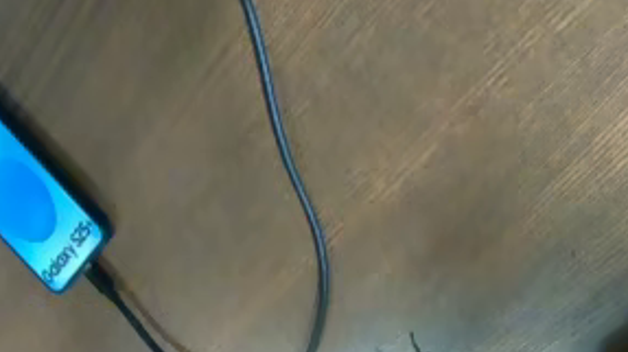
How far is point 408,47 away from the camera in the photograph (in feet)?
1.04

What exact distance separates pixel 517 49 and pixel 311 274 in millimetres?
168

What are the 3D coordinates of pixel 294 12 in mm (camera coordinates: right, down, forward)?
(-8, -77, 339)

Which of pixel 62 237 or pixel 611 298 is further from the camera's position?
pixel 62 237

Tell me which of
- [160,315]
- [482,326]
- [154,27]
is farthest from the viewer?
[160,315]

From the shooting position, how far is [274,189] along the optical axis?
381 mm

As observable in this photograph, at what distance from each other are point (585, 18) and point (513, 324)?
155 mm

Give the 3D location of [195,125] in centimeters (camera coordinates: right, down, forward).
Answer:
(-6.0, -2.7, 39.1)

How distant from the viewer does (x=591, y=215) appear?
30.4cm

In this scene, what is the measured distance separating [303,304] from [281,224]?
0.05m

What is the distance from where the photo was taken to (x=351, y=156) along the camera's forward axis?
352mm

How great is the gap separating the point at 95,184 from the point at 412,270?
0.20m

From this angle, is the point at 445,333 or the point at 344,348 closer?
the point at 445,333

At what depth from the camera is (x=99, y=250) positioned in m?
0.46

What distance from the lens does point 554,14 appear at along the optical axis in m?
0.28

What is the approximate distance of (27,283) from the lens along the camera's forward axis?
0.50m

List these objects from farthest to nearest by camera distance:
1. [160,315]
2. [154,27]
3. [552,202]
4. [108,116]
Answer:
[160,315]
[108,116]
[154,27]
[552,202]

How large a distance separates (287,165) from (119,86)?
108mm

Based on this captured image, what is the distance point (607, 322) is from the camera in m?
0.32

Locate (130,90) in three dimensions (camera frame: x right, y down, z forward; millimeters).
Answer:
(-96, -46, 403)

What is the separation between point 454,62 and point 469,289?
0.377 ft

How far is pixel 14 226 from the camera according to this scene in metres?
0.47

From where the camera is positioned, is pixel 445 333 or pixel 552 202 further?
pixel 445 333
